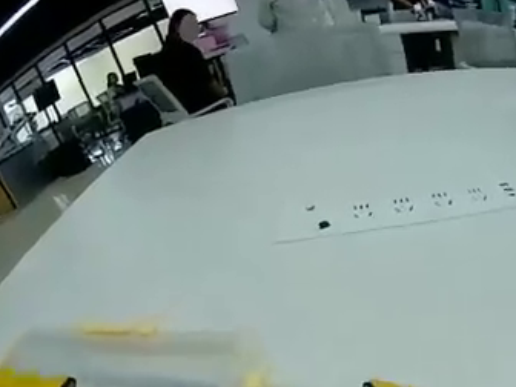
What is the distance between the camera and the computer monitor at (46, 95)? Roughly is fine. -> Approximately 3667 millimetres.
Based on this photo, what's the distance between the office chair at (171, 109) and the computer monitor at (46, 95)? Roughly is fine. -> Approximately 2794 millimetres.
